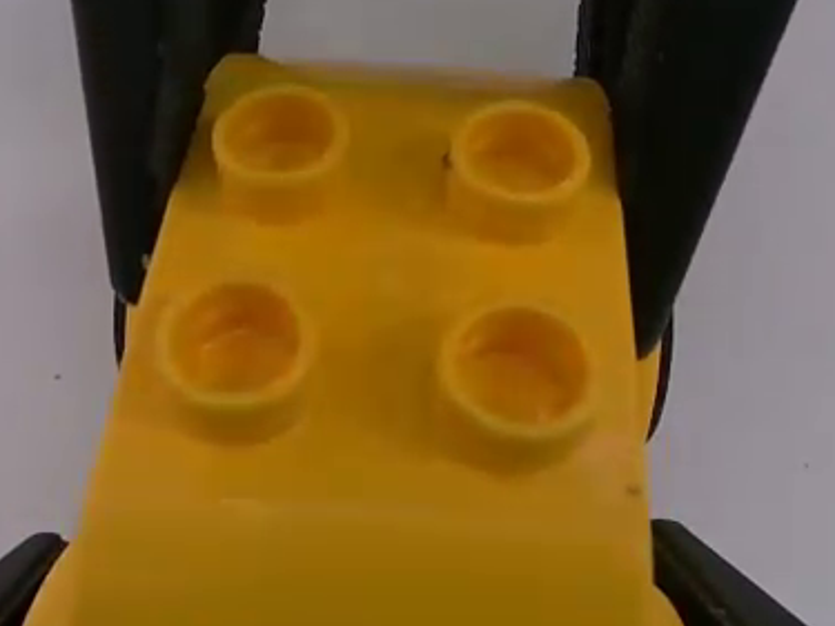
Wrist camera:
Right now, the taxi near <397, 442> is 4.7 centimetres from the gripper tips.
